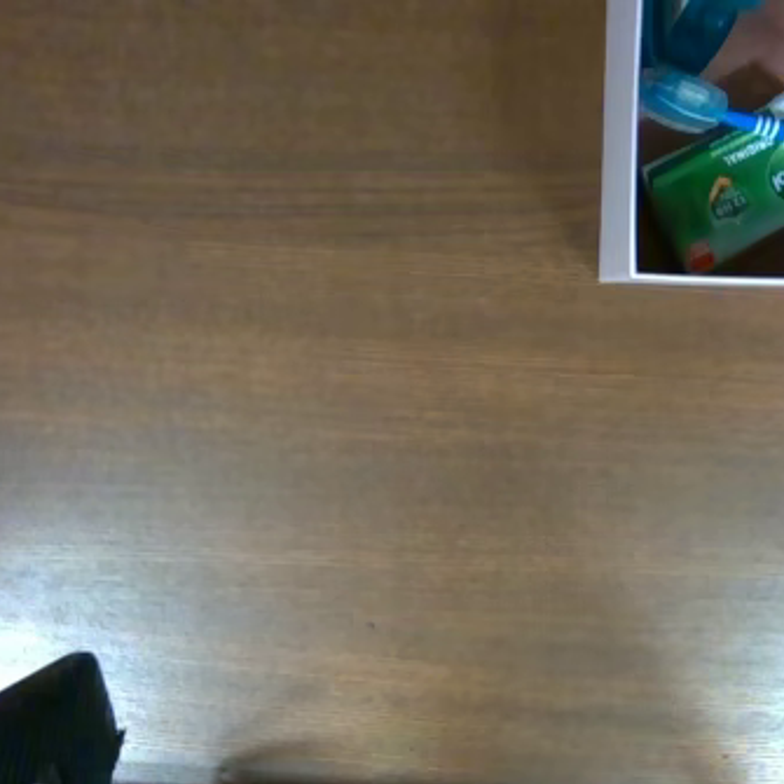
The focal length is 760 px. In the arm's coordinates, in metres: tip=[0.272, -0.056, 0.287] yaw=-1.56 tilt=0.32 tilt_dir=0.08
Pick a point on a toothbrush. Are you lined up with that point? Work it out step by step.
Toothbrush: at (684, 104)
Spot straight below the gripper: (498, 411)
Gap right in the image ≈ 0.079 m
Gap up in the image ≈ 0.139 m
Image right, in the arm's axes = (cos(yaw), sin(yaw)) = (cos(-1.56), sin(-1.56)) = (0.011, -1.000)
Image up, in the arm's axes = (-sin(yaw), cos(yaw)) = (1.000, 0.011)
Move = gap right · image right + gap up · image up = 0.079 · (0.011, -1.000) + 0.139 · (1.000, 0.011) = (0.140, -0.077) m
Goal = tip + move = (0.272, -0.056) + (0.140, -0.077) = (0.412, -0.133) m
Distance to move = √(0.140² + (-0.077)²) = 0.160 m
Lined up (within 0.02 m)? 0.160 ≥ 0.02, so no
